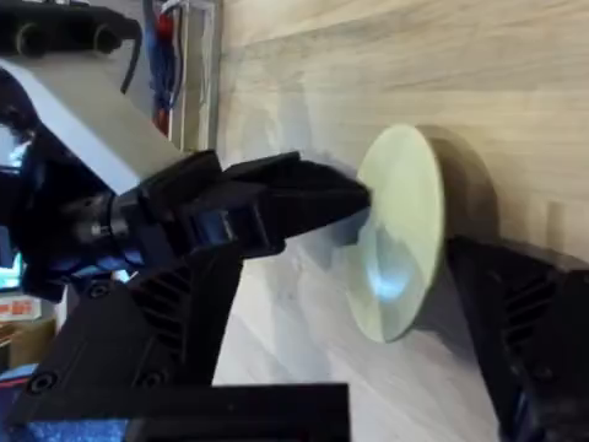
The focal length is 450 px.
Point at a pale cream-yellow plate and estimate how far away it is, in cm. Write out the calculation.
Location: (394, 253)
Edges: (379, 340), (413, 128)
Apparent size = √((413 - 379)² + (340 - 128)²) = 215 px
Actual size ≈ 10.6 cm
Depth = focal length · actual size / apparent size = 450 · 10.6 / 215 = 22.2 cm
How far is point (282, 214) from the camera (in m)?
0.247
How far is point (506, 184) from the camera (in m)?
0.202
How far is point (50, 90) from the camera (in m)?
0.248
